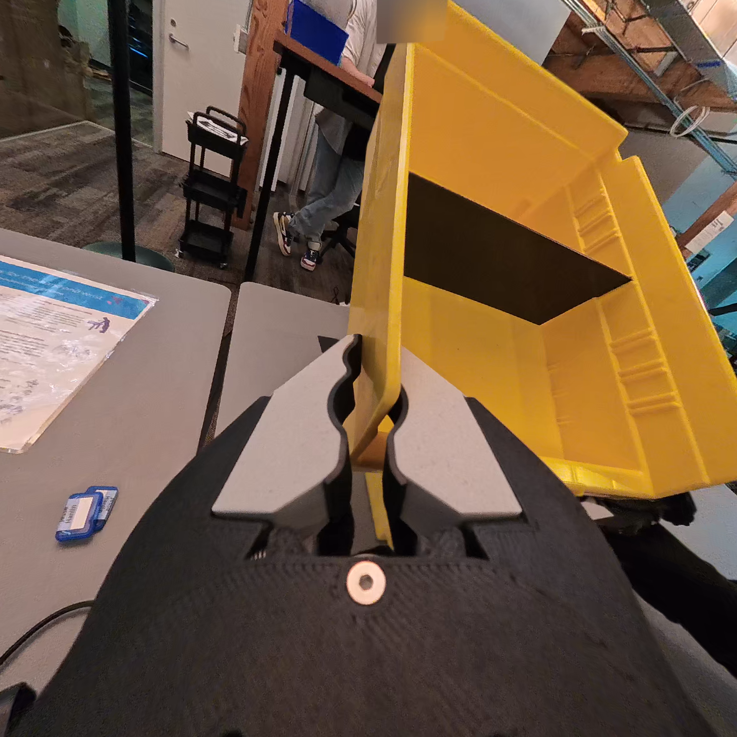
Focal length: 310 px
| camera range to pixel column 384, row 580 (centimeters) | 5 |
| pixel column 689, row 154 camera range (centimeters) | 493 |
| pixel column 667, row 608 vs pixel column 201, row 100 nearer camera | pixel column 667, row 608 |
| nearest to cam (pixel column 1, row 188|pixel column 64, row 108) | pixel column 1, row 188 |
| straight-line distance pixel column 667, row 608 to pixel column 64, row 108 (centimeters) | 438 |
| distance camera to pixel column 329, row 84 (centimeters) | 126 |
